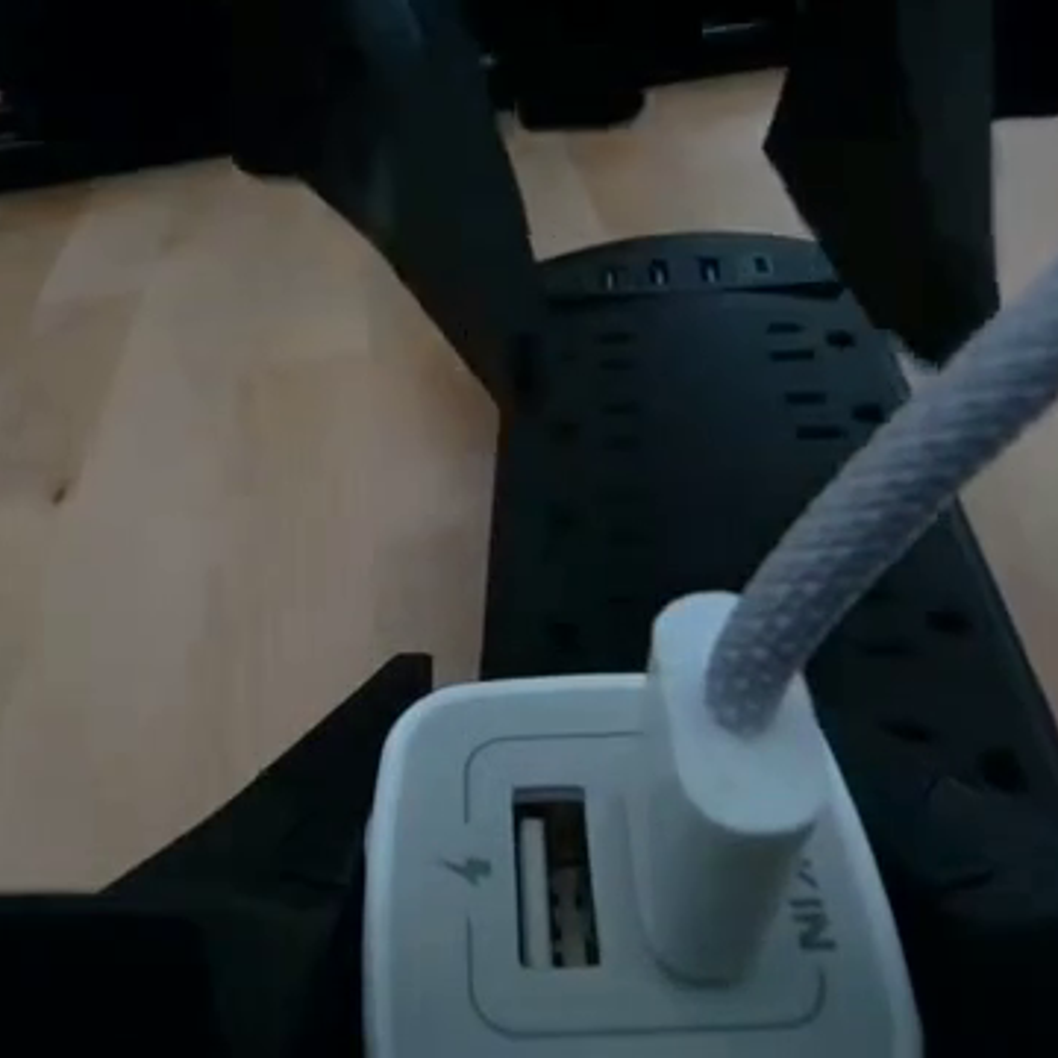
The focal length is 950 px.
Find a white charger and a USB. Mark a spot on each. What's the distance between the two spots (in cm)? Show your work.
White charger: at (615, 883), depth ≈ 6.6 cm
USB: at (1027, 368), depth ≈ 5.2 cm
Gap across the image ≈ 3.9 cm
Depth gap = 6.6 - 5.2 = 1.4 cm
Straight-line distance = √(gap across the image² + depth gap²) = √(3.9² + 1.4²) = 4.1 cm
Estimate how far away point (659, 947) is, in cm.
6.2
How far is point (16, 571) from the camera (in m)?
0.255
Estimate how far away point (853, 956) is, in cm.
6.6
